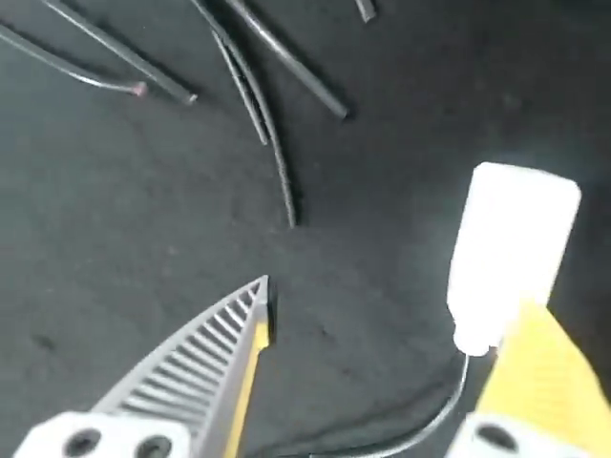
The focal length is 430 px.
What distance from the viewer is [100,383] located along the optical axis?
0.188 m

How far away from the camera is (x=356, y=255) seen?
0.493 feet

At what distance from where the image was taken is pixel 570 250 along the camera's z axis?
0.437 feet

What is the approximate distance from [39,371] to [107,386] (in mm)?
35

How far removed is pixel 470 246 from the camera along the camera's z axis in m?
0.129

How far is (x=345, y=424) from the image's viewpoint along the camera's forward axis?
6.40 inches

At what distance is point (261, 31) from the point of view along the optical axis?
14.4 cm

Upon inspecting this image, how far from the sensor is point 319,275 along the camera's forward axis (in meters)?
0.155

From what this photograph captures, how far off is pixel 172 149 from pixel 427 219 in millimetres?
94

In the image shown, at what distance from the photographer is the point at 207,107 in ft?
0.507

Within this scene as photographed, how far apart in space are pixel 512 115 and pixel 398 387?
98 millimetres

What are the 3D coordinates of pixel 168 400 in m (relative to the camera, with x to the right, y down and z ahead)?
(-0.025, 0.034, 0.084)

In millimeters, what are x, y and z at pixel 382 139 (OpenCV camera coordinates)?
(28, -27, 141)

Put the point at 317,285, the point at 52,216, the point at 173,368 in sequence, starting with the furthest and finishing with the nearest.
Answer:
1. the point at 52,216
2. the point at 317,285
3. the point at 173,368

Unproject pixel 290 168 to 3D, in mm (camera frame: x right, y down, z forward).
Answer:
(-2, -19, 151)

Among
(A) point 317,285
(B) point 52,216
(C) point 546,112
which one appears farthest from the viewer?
(B) point 52,216

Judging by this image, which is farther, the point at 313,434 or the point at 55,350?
the point at 55,350

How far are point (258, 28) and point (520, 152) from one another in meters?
0.092

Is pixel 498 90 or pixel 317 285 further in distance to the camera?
pixel 317 285

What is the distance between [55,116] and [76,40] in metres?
0.030

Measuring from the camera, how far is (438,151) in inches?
5.42

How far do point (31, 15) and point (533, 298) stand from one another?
0.199 metres

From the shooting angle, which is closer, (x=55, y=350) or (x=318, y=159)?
(x=318, y=159)
